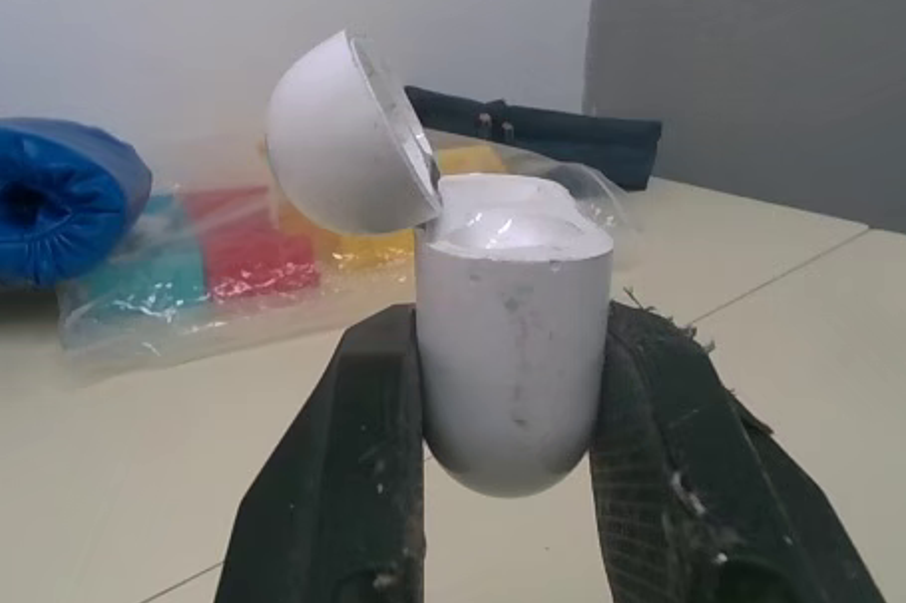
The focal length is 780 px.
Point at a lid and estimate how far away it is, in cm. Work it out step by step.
Position in the image: (351, 156)
Edge pixels: (302, 56), (386, 231)
Apparent span = √((386 - 302)² + (231 - 56)²) = 194 px
Actual span ≈ 2.0 cm
Distance from the camera = focal length · actual span / apparent span = 780 · 2.0 / 194 = 8.0 cm
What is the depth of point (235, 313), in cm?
44.4
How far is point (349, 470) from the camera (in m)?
0.065
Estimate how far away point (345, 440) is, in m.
0.068
